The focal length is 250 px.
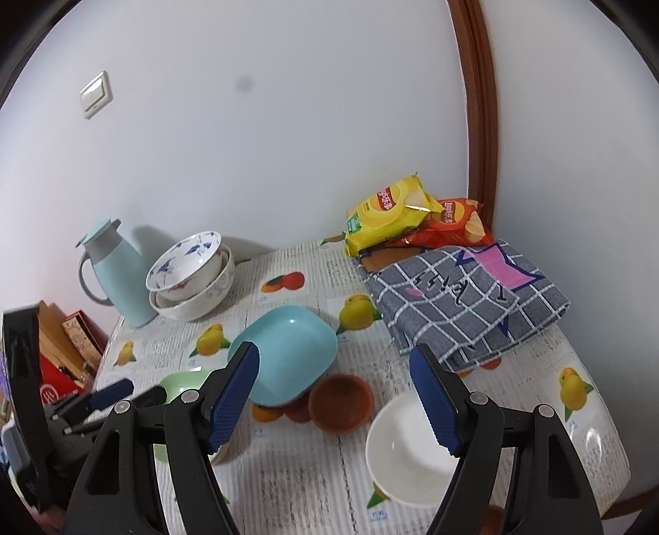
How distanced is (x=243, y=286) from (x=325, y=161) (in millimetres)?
304

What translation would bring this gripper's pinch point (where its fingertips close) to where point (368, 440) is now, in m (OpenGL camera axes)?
(0.029, -0.105, -0.062)

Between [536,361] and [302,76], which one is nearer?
[536,361]

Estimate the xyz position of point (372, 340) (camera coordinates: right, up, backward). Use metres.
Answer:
(0.053, -0.083, -0.343)

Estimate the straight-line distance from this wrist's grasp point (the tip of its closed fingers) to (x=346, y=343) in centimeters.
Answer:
22.6

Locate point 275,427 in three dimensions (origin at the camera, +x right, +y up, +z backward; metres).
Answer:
(-0.073, -0.179, -0.268)

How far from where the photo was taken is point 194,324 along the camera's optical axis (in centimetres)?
43.0

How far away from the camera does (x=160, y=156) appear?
389mm

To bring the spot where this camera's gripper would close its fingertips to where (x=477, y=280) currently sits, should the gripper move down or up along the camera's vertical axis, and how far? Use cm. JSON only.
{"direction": "up", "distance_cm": 3.7}

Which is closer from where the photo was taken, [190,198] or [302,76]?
[302,76]

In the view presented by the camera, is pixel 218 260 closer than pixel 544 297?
No

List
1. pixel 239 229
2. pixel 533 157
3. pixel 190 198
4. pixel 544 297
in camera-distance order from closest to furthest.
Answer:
pixel 544 297, pixel 533 157, pixel 190 198, pixel 239 229

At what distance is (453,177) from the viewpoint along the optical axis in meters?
0.539

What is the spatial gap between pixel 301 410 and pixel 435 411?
244mm

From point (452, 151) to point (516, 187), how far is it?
172 millimetres

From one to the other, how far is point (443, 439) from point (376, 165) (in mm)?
528

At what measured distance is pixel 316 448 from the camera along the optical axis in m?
0.242

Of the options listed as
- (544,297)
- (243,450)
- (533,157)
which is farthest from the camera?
(533,157)

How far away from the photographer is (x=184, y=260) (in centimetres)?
49.2

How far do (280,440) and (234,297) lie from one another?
295 mm

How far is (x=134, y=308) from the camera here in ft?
1.402

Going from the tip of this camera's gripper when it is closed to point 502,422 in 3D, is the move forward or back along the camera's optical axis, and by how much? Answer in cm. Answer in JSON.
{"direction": "back", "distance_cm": 7.2}

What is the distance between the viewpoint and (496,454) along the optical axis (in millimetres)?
46

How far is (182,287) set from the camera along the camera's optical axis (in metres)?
0.377

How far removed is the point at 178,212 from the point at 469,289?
0.582 meters

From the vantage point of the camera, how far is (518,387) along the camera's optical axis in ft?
0.766

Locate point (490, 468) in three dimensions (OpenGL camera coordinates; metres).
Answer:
(0.040, -0.048, -0.042)
